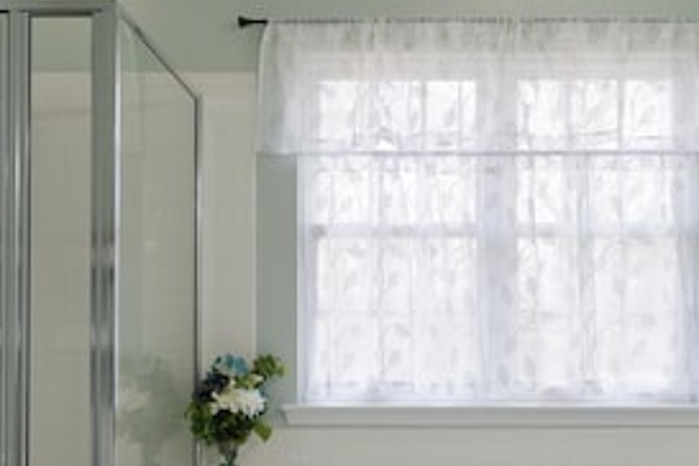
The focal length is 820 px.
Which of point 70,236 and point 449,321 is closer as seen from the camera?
point 70,236

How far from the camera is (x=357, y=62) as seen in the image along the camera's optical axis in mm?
2982

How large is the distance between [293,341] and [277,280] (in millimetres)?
228

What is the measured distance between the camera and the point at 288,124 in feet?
9.71

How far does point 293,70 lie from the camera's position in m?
2.99

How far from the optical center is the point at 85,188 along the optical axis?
2310 millimetres

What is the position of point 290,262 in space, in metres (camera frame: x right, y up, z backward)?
(-0.20, -0.11, -2.98)

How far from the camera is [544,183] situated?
9.44 ft

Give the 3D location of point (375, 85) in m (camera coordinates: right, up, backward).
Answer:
(0.10, 0.51, -2.95)

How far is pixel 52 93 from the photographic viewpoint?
2.34 meters

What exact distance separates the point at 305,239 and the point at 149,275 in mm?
629

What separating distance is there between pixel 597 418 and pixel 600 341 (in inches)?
10.7

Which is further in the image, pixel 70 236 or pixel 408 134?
pixel 408 134

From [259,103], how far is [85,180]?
85 cm

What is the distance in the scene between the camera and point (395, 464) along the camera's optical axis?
287 centimetres

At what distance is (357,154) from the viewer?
2937mm

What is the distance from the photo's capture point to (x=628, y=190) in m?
2.86

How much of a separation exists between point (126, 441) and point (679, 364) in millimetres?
1858

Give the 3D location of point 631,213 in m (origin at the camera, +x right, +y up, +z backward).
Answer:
(1.00, 0.07, -2.85)

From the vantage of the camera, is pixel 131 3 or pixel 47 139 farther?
pixel 131 3

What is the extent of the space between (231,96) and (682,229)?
1.68m
